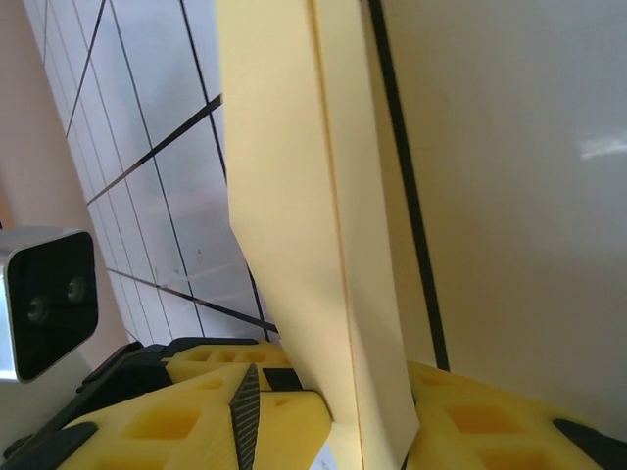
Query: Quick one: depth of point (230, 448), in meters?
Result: 0.072 meters.
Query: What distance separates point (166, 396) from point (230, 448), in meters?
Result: 0.016 meters.
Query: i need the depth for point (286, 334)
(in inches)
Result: 5.5 inches.
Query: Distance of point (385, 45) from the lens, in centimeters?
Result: 8.7 centimeters.
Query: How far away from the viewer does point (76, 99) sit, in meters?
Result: 0.417 meters.
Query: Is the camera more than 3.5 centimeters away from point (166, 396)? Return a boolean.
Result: True
